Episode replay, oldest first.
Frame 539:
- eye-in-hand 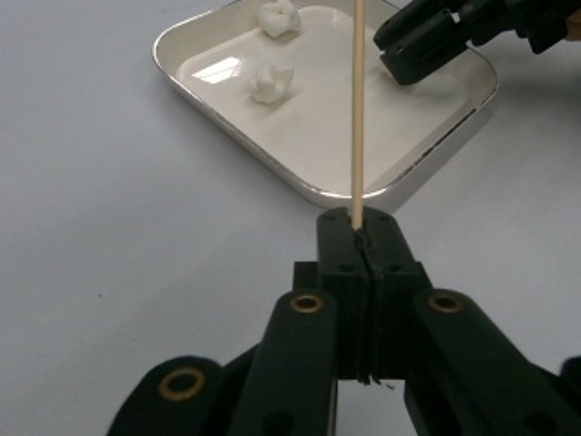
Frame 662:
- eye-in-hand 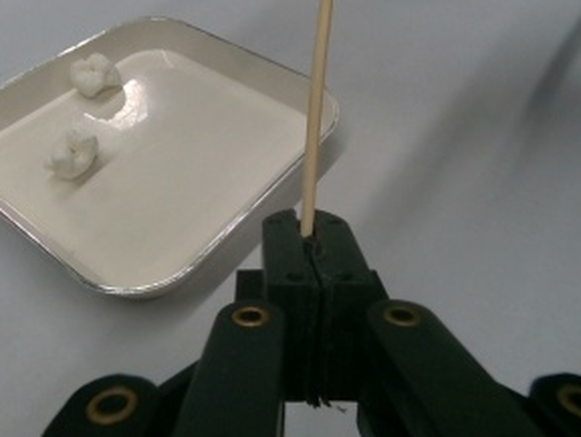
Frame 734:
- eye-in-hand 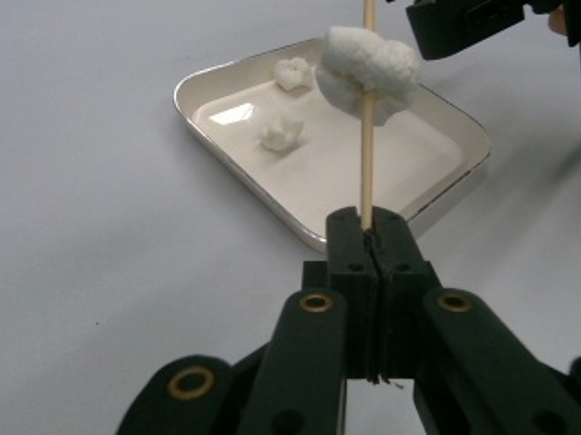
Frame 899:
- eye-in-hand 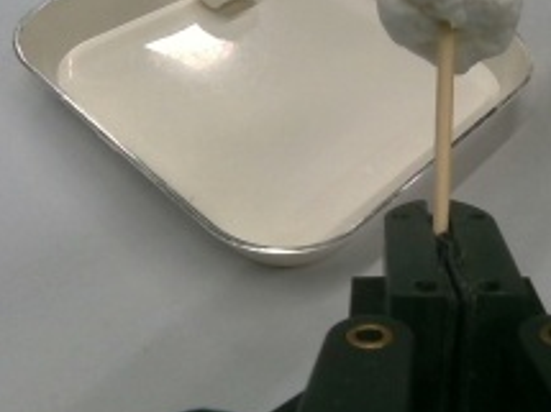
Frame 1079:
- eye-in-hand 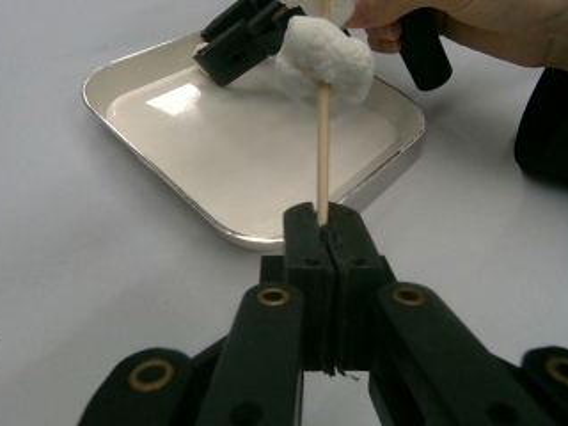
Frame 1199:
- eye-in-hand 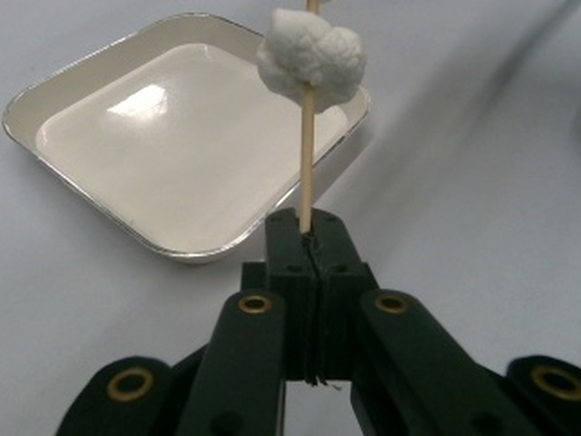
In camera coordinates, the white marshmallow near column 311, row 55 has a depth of 9.6cm.
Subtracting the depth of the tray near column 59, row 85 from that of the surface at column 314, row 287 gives -12.6cm.
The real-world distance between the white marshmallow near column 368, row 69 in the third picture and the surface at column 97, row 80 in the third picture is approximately 20.7cm.
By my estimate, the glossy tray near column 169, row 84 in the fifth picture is 23.5cm from the camera.
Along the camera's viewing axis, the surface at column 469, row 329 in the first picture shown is 6.0cm out.
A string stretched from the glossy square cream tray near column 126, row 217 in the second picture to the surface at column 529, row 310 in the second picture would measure 17.0cm.
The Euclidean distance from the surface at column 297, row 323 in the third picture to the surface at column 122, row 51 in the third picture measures 27.1cm.
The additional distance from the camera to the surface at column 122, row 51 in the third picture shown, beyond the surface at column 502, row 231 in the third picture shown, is 6.5cm.
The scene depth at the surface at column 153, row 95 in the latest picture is 22.8cm.
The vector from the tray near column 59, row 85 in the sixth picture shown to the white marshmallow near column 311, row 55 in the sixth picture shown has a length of 17.7cm.
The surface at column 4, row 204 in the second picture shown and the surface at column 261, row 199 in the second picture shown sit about 11.4cm from each other.
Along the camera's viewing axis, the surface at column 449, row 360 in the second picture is 6.2cm out.
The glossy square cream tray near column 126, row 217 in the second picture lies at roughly 18.9cm from the camera.
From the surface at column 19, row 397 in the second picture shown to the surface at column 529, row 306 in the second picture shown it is 19.2cm.
